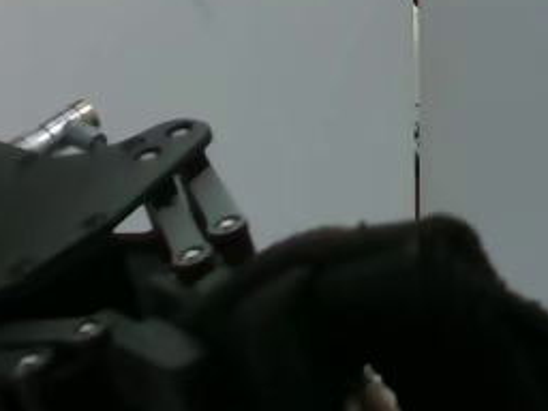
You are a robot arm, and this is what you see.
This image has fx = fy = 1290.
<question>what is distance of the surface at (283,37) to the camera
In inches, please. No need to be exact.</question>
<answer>The surface at (283,37) sits about 34 in away.</answer>
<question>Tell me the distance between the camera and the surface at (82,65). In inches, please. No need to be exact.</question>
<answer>Close to 32 in.</answer>
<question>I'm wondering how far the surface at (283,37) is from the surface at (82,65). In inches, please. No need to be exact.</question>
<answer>Straight line: 5 in.</answer>
